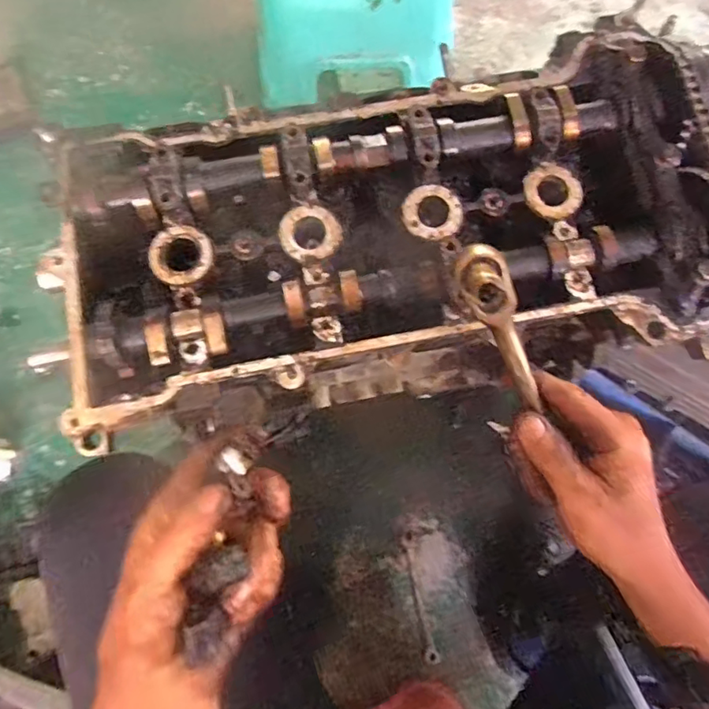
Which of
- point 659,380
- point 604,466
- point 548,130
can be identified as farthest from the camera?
point 659,380

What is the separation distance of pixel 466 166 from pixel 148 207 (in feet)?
0.723

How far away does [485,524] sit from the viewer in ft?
2.696

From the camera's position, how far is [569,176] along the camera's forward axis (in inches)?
14.42

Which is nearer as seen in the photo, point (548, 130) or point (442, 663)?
point (548, 130)

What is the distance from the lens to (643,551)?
1.078 ft

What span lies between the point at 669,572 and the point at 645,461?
71 millimetres

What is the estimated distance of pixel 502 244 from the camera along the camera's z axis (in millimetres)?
379

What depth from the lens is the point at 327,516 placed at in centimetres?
83.0

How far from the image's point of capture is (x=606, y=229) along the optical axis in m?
0.355

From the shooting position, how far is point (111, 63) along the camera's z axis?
103.1 centimetres

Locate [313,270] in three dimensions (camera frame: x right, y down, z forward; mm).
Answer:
(-27, -60, 362)

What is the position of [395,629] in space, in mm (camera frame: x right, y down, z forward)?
(57, 359, 792)

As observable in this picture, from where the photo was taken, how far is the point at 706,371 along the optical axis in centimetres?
70.2

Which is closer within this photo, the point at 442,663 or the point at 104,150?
the point at 104,150

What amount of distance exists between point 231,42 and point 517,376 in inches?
44.07

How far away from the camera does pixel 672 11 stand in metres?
1.040

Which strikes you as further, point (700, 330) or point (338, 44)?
point (338, 44)

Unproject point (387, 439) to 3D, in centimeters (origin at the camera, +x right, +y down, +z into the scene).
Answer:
(5.2, 12.1, 85.0)

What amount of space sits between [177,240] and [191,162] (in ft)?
0.173

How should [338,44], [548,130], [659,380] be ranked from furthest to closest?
[338,44] → [659,380] → [548,130]

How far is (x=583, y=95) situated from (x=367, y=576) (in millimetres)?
673

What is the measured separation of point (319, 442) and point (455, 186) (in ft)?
1.799
